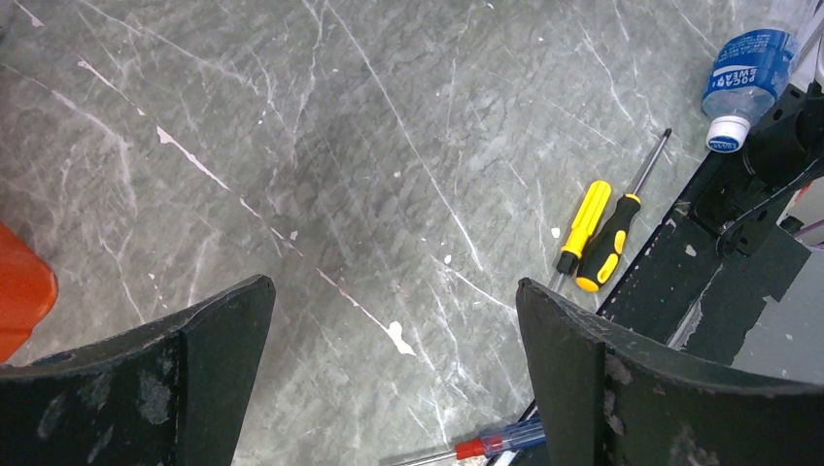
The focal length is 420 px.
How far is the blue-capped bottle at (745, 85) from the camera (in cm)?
38.8
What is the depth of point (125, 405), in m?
0.07
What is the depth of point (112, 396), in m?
0.07
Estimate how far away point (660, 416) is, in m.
0.06
